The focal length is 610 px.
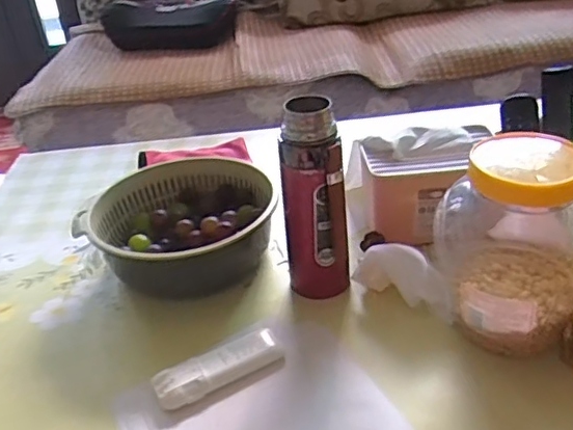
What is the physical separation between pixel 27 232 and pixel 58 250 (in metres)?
0.07

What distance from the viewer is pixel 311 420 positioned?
0.54 metres

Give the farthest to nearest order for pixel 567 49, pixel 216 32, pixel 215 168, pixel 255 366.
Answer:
pixel 216 32 → pixel 567 49 → pixel 215 168 → pixel 255 366

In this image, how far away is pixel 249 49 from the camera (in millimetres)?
1631

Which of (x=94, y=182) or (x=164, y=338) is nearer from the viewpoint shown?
(x=164, y=338)

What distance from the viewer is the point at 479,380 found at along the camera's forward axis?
0.56m

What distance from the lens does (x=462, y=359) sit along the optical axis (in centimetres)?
58.0

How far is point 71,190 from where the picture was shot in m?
0.94

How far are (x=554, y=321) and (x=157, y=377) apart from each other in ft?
1.21

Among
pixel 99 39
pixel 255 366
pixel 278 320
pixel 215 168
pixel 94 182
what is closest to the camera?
pixel 255 366

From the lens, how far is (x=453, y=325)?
2.020ft

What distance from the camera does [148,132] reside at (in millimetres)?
1515

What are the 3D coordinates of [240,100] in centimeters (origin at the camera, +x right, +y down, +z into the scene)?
(-11.0, -27.4, 145.9)

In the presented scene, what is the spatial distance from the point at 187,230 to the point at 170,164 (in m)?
0.10

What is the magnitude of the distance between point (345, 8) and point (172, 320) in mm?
1396

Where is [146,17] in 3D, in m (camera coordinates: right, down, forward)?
(-0.390, -0.553, 1.714)

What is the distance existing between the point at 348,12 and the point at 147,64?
0.64m

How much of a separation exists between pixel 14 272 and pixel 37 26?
214.1 centimetres

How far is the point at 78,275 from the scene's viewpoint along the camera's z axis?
0.76 metres

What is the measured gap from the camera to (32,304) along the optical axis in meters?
0.71

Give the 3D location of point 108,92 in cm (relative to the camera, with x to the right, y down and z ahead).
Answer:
(-43.3, -29.7, 149.3)

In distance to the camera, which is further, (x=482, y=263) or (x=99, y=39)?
(x=99, y=39)

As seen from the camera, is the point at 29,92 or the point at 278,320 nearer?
the point at 278,320
